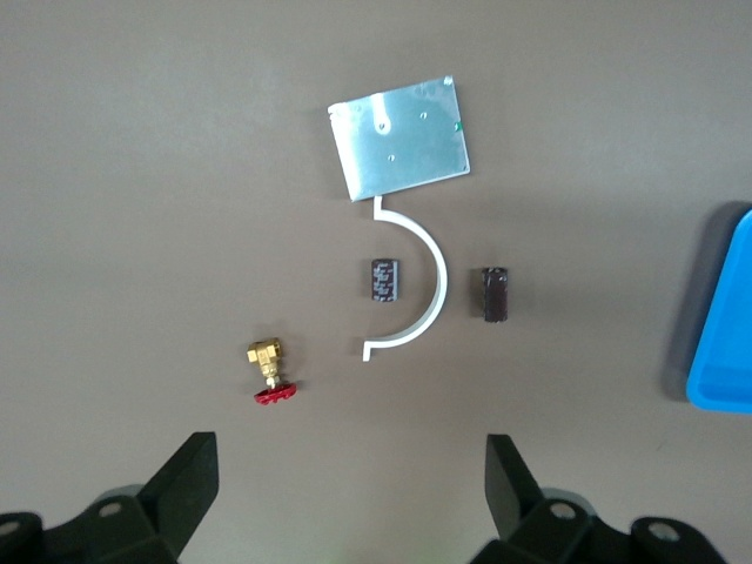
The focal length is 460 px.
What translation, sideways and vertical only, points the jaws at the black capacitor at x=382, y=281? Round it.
Relative to where the gripper currently aims, the black capacitor at x=382, y=281 lies 1 cm to the right and 4 cm up.
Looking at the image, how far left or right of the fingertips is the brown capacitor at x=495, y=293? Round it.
Laterally, the brown capacitor at x=495, y=293 lies away from the gripper tips by 14 cm to the right.
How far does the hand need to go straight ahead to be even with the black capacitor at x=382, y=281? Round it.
In the pointing direction, the distance still to close between the jaws and the black capacitor at x=382, y=281 is 36 cm.
